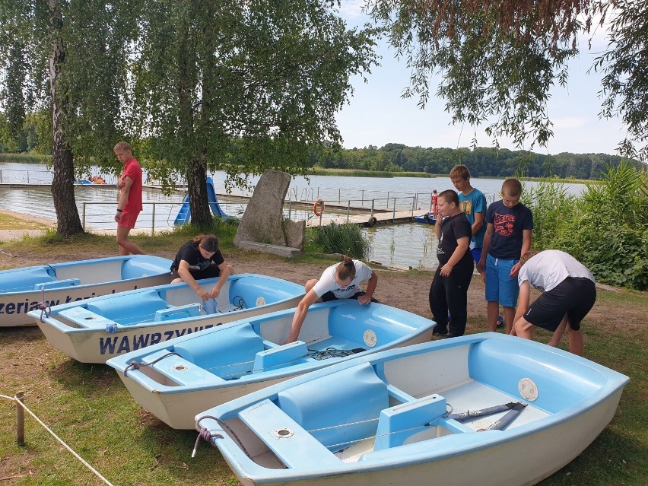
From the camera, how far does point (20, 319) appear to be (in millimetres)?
5438

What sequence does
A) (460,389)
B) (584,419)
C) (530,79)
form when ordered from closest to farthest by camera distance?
(584,419), (460,389), (530,79)

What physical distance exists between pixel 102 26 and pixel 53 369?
23.1 ft

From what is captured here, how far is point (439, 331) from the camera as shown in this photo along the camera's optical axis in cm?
571

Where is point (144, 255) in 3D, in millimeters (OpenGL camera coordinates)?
(-2268, -164, -6906)

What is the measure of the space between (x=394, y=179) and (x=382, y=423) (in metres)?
75.0

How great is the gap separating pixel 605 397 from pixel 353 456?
5.10 feet

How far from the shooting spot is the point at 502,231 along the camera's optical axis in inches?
205

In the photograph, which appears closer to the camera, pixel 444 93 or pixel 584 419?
pixel 584 419

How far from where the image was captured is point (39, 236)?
10750 millimetres

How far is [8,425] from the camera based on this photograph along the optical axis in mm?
3697

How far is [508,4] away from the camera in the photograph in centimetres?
553

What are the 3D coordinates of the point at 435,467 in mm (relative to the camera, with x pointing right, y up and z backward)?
(526, -1060, -2576)

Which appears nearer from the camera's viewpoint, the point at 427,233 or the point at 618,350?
the point at 618,350

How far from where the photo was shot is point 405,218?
24141 mm

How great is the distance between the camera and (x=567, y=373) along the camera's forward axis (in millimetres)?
3699

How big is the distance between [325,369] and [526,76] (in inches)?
185

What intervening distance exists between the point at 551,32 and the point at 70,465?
619 cm

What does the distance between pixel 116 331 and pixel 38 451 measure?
3.72 feet

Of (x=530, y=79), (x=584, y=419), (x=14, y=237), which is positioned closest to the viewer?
(x=584, y=419)

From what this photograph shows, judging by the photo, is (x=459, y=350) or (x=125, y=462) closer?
(x=125, y=462)

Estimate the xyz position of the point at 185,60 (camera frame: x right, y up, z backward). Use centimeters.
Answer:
(-260, 344, -1027)

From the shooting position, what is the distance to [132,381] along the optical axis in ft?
11.3
